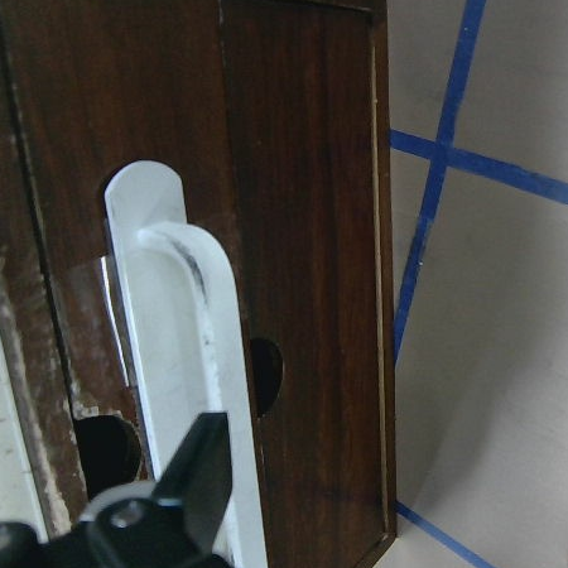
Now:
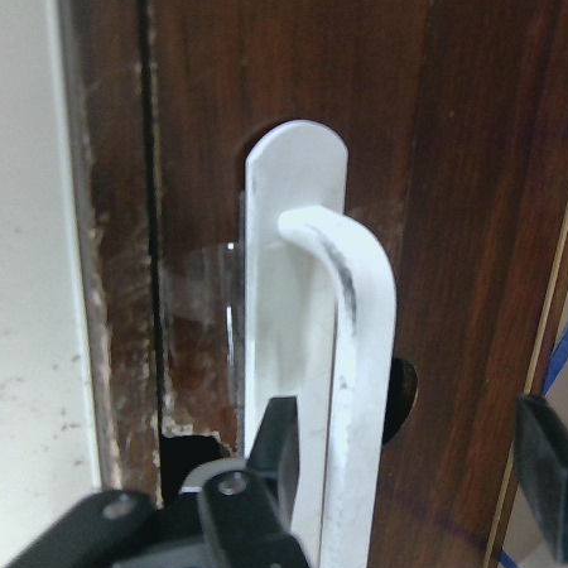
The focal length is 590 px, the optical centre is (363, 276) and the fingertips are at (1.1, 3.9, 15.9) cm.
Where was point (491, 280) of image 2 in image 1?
[325, 267]
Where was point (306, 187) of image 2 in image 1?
[154, 209]
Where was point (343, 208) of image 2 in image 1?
[187, 221]
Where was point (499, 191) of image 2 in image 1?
[313, 197]
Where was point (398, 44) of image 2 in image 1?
[205, 98]
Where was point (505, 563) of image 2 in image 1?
[402, 512]
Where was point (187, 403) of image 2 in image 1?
[90, 388]
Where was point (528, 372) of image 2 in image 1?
[377, 340]
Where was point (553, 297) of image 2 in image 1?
[382, 275]
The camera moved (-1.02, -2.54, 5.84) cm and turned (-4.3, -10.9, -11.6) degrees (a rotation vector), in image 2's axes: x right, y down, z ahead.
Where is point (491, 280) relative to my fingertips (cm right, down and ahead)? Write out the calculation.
Same point in image 1: (325, 267)
Lens distortion: small
Corrected for the turn = (325, 267) rotated by (4.3, 10.9, 11.6) degrees = (444, 226)
Disparity in y = 226 - 280 = -54 px
Pixels from centre = 226 - 276 = -50 px
Depth = (focal length * move down - pixels from centre * move ahead) / disparity = (590 * (-2.54) - (-50) * 5.84) / (-54) = (-1498.6 - (-292)) / (-54) = -1206.6 / (-54) = 22.3 cm
Right of the camera = (x - centre x) * depth / focal length = (491 - 363) * 22.3 / 590 = 4.8 cm
Down from the camera = (y - centre y) * depth / focal length = (280 - 276) * 22.3 / 590 = 0.2 cm
From the fingertips = (right, down, depth) - fingertips = (4.8, 0.2, 22.3) - (1.1, 3.9, 15.9) = (3.7, -3.7, 6.4) cm
Between the fingers? no
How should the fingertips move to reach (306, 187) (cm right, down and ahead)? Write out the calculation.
Same point in image 1: (154, 209)
Lens distortion: small
Corrected for the turn = (154, 209) rotated by (4.3, 10.9, 11.6) degrees = (292, 139)
Disparity in y = 139 - 187 = -48 px
Pixels from centre = 139 - 276 = -137 px
Depth = (focal length * move down - pixels from centre * move ahead) / disparity = (590 * (-2.54) - (-137) * 5.84) / (-48) = (-1498.6 - (-800.08)) / (-48) = -698.52 / (-48) = 14.6 cm
Right of the camera = (x - centre x) * depth / focal length = (306 - 363) * 14.6 / 590 = -1.4 cm
Down from the camera = (y - centre y) * depth / focal length = (187 - 276) * 14.6 / 590 = -2.2 cm
From the fingertips = (right, down, depth) - fingertips = (-1.4, -2.2, 14.6) - (1.1, 3.9, 15.9) = (-2.5, -6.1, -1.3) cm
Between the fingers? no
